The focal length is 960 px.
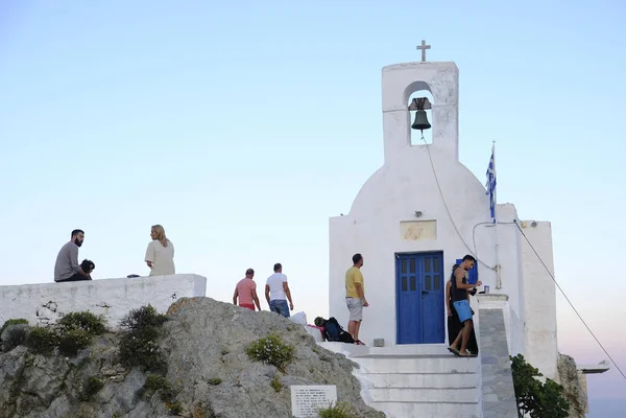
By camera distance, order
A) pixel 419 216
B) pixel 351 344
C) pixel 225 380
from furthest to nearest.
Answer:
pixel 419 216
pixel 351 344
pixel 225 380

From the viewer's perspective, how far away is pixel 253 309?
59.0 feet

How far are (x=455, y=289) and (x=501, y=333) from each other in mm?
1693

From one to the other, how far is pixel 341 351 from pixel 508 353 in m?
3.40

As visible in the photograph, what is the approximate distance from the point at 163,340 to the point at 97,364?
1.16 meters

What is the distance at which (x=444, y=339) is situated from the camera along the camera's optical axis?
20.6 metres

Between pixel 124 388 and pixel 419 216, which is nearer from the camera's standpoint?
pixel 124 388

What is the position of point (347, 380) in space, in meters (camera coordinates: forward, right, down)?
(15.99, 0.58, 2.87)

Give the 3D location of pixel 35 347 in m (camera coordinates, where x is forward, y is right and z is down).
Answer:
(16.17, -4.68, 2.34)

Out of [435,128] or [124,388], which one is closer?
[124,388]

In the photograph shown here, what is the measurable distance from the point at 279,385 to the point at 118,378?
2.79 metres

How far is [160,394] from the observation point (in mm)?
14938

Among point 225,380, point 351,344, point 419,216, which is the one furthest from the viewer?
point 419,216

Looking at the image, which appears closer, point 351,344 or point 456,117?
point 351,344

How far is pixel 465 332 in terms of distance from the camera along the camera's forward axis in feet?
55.4

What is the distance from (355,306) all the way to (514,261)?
13.3ft

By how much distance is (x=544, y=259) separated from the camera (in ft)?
74.0

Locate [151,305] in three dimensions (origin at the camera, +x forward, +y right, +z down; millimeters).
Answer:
(17094, -2881, 1725)

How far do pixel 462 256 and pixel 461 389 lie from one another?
512 cm

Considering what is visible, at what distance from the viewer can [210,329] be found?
16125mm

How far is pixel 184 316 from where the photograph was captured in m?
16.3

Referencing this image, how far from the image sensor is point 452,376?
54.0ft

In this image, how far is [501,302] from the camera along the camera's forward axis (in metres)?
16.8
